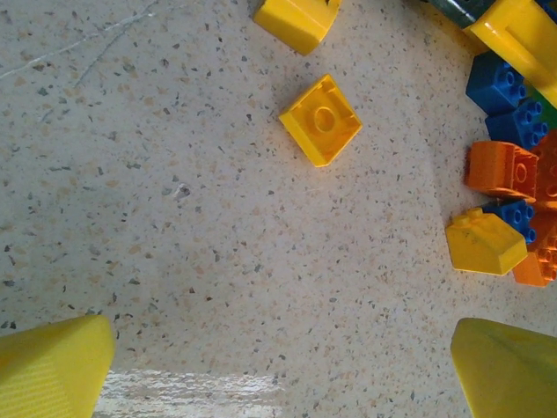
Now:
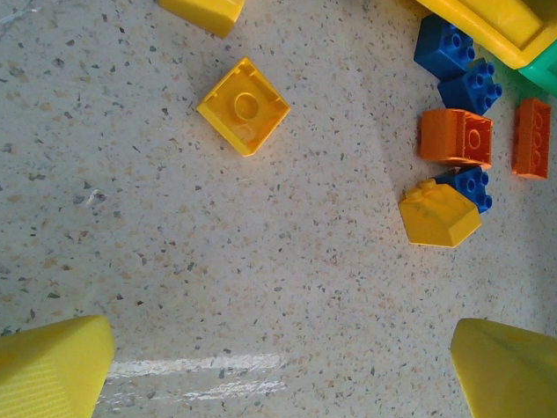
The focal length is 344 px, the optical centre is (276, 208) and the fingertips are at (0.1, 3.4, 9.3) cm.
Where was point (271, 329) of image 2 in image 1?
[323, 340]
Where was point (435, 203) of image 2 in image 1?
[483, 231]
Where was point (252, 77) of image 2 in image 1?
[330, 93]
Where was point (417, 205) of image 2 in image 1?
[466, 231]
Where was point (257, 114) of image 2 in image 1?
[332, 128]
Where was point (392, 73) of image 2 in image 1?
[446, 104]
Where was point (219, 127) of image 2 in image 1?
[298, 136]
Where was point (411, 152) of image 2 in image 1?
[458, 180]
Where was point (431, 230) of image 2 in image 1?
[478, 257]
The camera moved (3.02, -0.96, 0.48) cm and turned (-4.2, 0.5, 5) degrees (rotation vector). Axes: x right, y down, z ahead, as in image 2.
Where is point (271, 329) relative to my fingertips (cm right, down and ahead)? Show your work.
In image 1: (323, 340)
Lens distortion: small
Without the rotation = (323, 340) rotated by (4.2, -0.5, -5) degrees = (329, 307)
Disparity in x = 329 - 271 = 58 px
Pixels from centre = 329 - 276 = 53 px
Depth = (focal length × move right - pixels from centre × move ahead) / disparity = (344 × 3.02 - 53 × 0.48) / 58 = (1038.88 - 25.44) / 58 = 1013.44 / 58 = 17.5 cm
Right of the camera = (x - centre x) × depth / focal length = (271 - 276) × 17.5 / 344 = -0.3 cm
Down from the camera = (y - centre y) × depth / focal length = (329 - 208) × 17.5 / 344 = 6.2 cm
From the fingertips = (right, down, depth) - fingertips = (-0.3, 6.2, 17.5) - (0.1, 3.4, 9.3) = (-0.4, 2.8, 8.2) cm
Between the fingers? no
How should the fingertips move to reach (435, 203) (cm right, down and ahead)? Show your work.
In image 1: (483, 231)
Lens distortion: small
Without the rotation = (483, 231) rotated by (4.2, -0.5, -5) degrees = (479, 188)
Disparity in x = 479 - 435 = 44 px
Pixels from centre = 479 - 276 = 203 px
Depth = (focal length × move right - pixels from centre × move ahead) / disparity = (344 × 3.02 - 203 × 0.48) / 44 = (1038.88 - 97.44) / 44 = 941.44 / 44 = 21.4 cm
Right of the camera = (x - centre x) × depth / focal length = (435 - 276) × 21.4 / 344 = 9.9 cm
Down from the camera = (y - centre y) × depth / focal length = (203 - 208) × 21.4 / 344 = -0.3 cm
From the fingertips = (right, down, depth) - fingertips = (9.9, -0.3, 21.4) - (0.1, 3.4, 9.3) = (9.8, -3.7, 12.1) cm
Between the fingers? no
